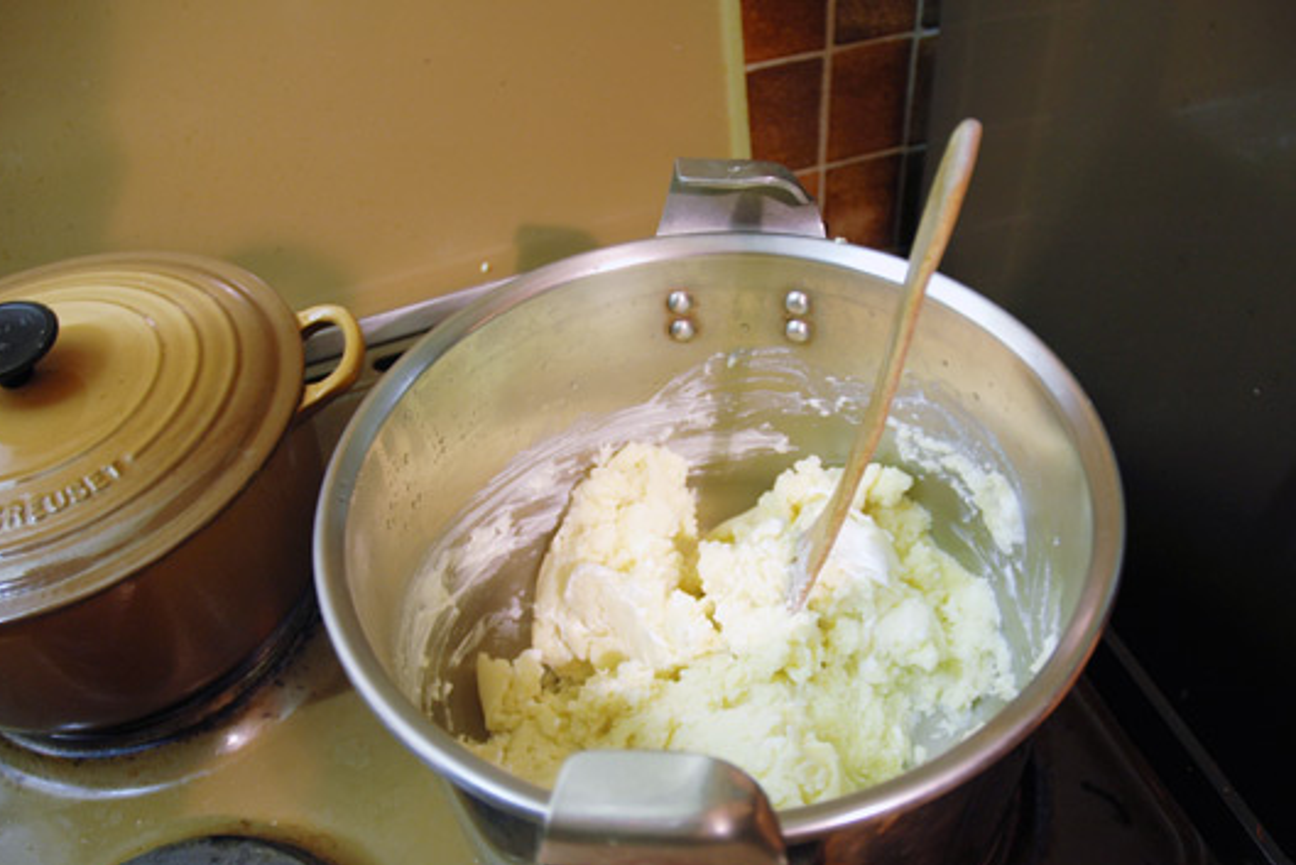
Less than 34 cm from the camera: is that where pixel (236, 199) is? Reply YES or NO.

NO

For pixel (599, 711) and pixel (1265, 283), whose distance to the camera is larger?

pixel (599, 711)

the depth at the mashed potato?

43.2 cm

Checking: how far is pixel (192, 371) from my camera right now?

39.0 cm

Give me the direct distance from pixel (1265, 283) to the mashed potato at (741, 635).

21.3 cm

